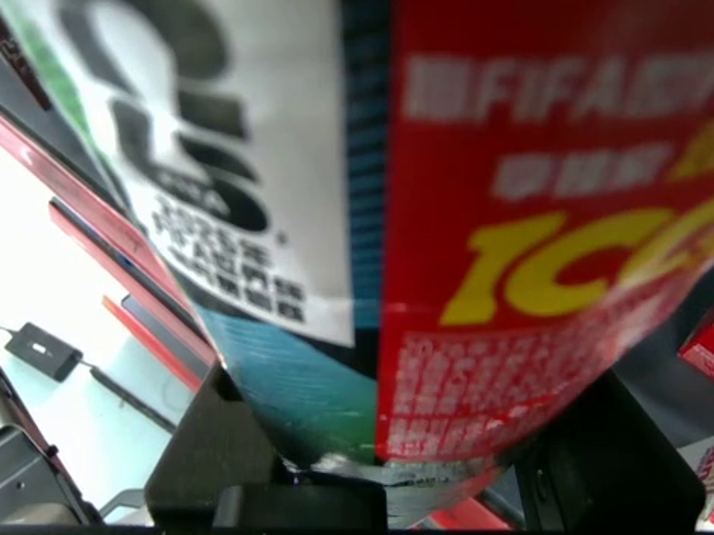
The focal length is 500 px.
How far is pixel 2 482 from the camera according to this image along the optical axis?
1.199ft

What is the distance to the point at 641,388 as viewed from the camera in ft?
0.919

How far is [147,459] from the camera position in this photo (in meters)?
1.252

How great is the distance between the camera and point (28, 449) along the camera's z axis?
37.7 centimetres
